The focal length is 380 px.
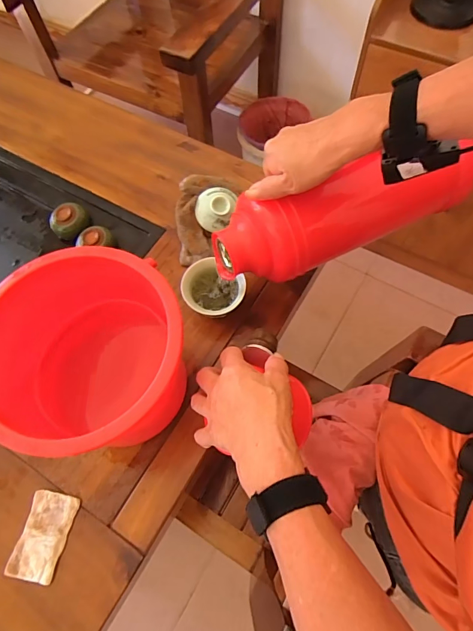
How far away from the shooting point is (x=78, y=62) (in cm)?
127.5

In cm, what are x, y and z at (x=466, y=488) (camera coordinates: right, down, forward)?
(17.2, 12.9, 28.7)

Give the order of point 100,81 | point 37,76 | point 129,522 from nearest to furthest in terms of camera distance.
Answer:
point 129,522
point 37,76
point 100,81

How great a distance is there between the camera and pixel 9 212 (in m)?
0.705

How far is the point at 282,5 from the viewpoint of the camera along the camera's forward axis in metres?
1.331

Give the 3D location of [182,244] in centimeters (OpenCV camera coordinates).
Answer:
(-8.7, -11.5, 62.1)

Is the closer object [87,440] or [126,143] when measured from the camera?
[87,440]

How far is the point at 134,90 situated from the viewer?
1211 millimetres

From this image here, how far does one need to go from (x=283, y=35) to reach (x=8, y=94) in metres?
1.048

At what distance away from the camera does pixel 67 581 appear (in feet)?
1.490

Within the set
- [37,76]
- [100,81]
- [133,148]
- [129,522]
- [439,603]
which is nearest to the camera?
[439,603]

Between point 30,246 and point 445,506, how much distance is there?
698mm

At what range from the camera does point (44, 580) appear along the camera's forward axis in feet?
1.480

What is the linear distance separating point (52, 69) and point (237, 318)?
1302mm

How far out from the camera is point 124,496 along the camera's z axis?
1.596 feet

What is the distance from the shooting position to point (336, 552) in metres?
0.240

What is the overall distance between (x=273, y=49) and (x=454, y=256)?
1.008m

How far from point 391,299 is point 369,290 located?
0.270 feet

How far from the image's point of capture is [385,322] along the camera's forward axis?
1.329 m

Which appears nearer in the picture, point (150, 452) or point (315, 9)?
point (150, 452)

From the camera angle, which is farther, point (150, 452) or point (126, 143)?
point (126, 143)

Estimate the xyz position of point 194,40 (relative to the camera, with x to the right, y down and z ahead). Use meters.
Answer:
(-0.103, -0.674, 0.939)

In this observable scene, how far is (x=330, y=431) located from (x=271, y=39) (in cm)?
147.7
